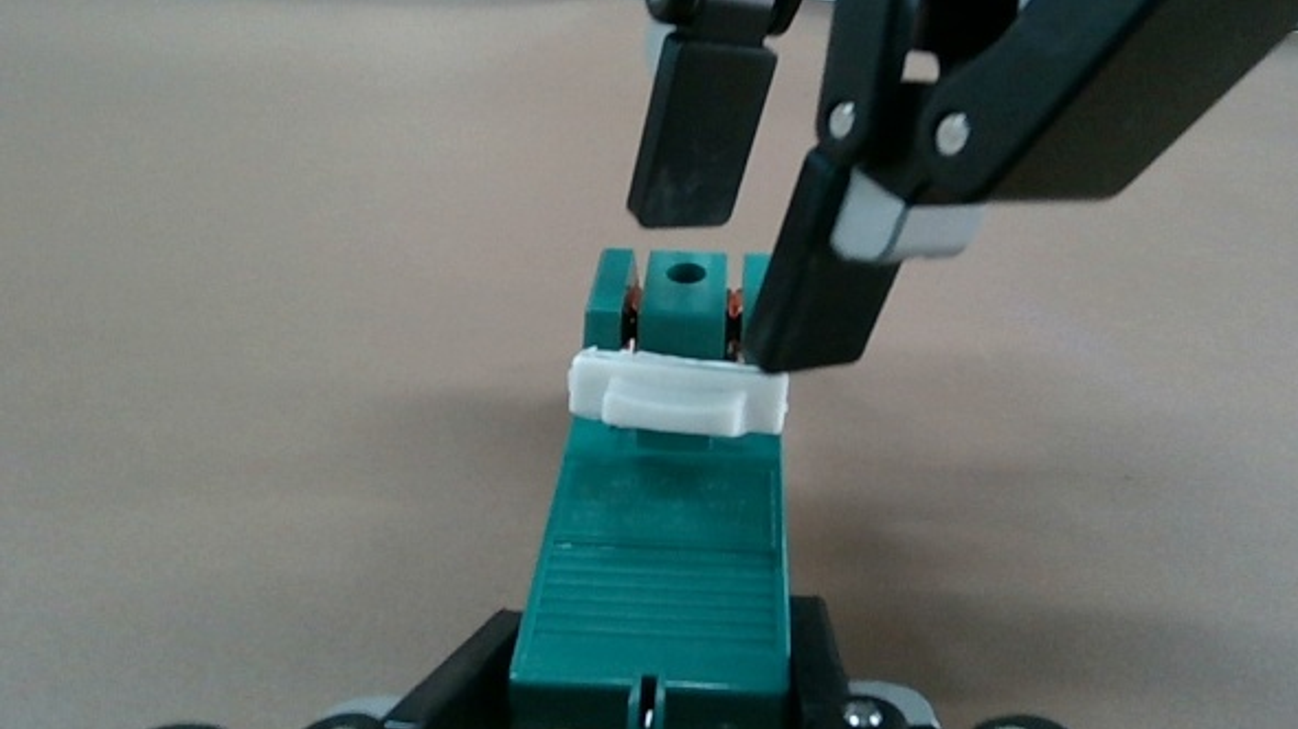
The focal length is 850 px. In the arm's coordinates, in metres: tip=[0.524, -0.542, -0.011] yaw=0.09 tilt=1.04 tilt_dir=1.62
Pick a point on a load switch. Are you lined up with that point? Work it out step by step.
Load switch: pixel (662, 556)
Where the gripper would land, going straight down: (656, 645)
Offset right in the image ~ 0.002 m
Offset up in the image ~ -0.005 m (as if seen from straight overhead; perspective puts the point's pixel above the landing spot)
Image right, in the arm's axes = (cos(yaw), sin(yaw)) = (cos(0.09), sin(0.09)) = (0.996, 0.090)
Image up, in the arm's axes = (-sin(yaw), cos(yaw)) = (-0.090, 0.996)
Move = offset right * image right + offset up * image up = 0.002 * (0.996, 0.090) + (-0.005) * (-0.090, 0.996) = (0.002, -0.005) m
Goal = tip + move = (0.524, -0.542) + (0.002, -0.005) = (0.526, -0.547) m
Distance to move = sqrt(0.002**2 + (-0.005)**2) = 0.005 m
Lined up (within 0.02 m)? 0.005 < 0.02, so yes
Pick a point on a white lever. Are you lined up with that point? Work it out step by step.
White lever: pixel (677, 396)
Where the gripper would land, going straight down: (656, 645)
Offset right in the image ~ 0.003 m
Offset up in the image ~ 0.011 m
Image right, in the arm's axes = (cos(yaw), sin(yaw)) = (cos(0.09), sin(0.09)) = (0.996, 0.090)
Image up, in the arm's axes = (-sin(yaw), cos(yaw)) = (-0.090, 0.996)
Move = offset right * image right + offset up * image up = 0.003 * (0.996, 0.090) + 0.011 * (-0.090, 0.996) = (0.002, 0.011) m
Goal = tip + move = (0.524, -0.542) + (0.002, 0.011) = (0.526, -0.531) m
Distance to move = sqrt(0.002**2 + 0.011**2) = 0.011 m
Lined up (within 0.02 m)? 0.011 < 0.02, so yes
